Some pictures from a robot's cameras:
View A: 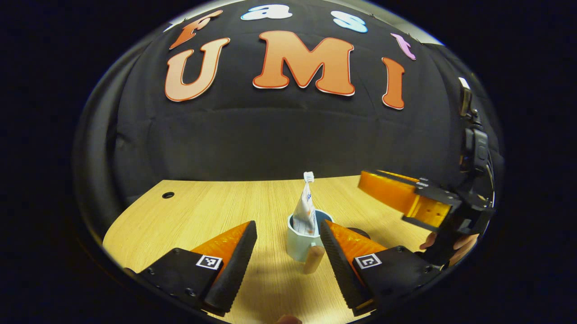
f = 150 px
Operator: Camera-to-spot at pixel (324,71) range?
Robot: 39.8 centimetres
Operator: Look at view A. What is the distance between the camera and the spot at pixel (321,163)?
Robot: 58.2 centimetres
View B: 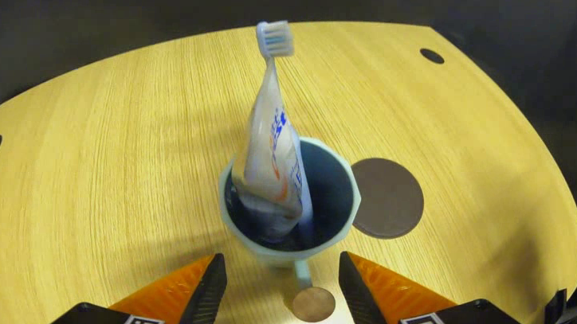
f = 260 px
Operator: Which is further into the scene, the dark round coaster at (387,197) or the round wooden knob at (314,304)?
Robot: The dark round coaster
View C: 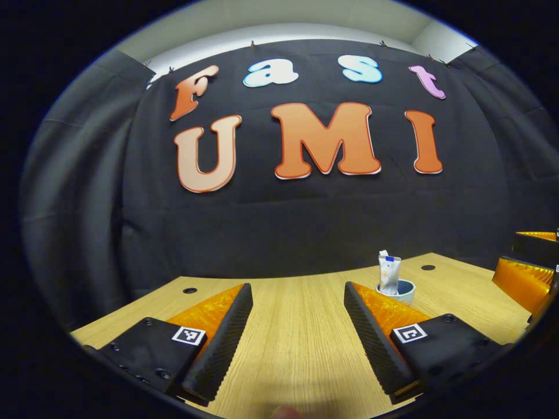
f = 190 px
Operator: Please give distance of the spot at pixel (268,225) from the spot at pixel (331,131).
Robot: 44.8 centimetres
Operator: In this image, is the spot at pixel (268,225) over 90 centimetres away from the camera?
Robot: Nope
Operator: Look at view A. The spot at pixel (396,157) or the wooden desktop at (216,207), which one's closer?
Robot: The wooden desktop at (216,207)
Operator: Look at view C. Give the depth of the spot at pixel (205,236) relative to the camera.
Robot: 69.8 centimetres
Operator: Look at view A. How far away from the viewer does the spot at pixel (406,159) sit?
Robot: 62.9 centimetres
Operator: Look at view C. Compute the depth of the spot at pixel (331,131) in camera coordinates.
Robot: 59.7 centimetres
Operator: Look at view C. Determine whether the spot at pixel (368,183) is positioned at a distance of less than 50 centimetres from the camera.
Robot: Nope
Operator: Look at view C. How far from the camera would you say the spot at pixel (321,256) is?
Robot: 64.9 centimetres
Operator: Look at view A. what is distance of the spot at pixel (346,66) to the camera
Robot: 39.0 centimetres
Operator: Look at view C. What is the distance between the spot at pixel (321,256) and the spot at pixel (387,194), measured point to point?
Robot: 36.0 centimetres
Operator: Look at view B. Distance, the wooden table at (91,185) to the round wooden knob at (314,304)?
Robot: 27.2 centimetres
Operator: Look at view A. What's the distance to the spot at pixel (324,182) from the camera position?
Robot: 57.5 centimetres
